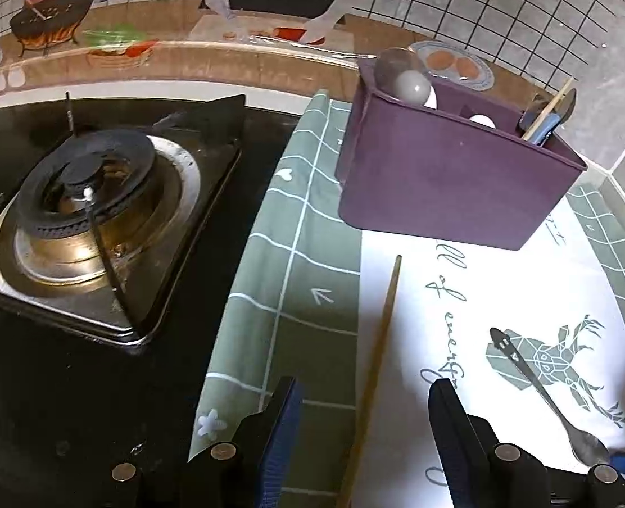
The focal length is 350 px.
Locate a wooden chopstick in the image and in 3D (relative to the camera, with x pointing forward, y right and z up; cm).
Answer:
(366, 410), at (16.8, 2.7, -8.3)

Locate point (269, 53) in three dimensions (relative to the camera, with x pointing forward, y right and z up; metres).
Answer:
(0.377, -0.061, 0.251)

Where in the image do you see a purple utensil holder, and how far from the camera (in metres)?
[451, 168], 0.217 metres

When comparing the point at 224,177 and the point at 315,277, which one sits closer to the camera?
the point at 315,277

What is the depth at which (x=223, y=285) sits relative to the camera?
0.203 meters

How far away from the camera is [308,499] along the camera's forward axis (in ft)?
0.435

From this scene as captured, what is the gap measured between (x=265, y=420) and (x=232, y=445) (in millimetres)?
14

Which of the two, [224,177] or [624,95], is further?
[624,95]

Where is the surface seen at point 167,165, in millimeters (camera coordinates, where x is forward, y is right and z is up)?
(269, -124, 77)

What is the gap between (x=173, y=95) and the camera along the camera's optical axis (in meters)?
0.373

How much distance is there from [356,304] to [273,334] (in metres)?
0.060

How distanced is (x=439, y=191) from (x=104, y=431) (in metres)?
0.256

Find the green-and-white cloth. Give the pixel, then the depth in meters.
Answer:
(305, 264), 0.225 meters

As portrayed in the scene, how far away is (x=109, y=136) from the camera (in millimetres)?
241

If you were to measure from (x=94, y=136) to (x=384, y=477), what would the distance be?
12.68 inches

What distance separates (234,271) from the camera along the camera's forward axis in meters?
0.210

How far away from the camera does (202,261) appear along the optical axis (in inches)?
8.35

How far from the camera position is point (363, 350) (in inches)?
7.65

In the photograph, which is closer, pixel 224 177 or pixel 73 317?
pixel 73 317

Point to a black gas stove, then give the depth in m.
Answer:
(76,218), 0.181 m

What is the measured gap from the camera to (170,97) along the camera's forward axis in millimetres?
368
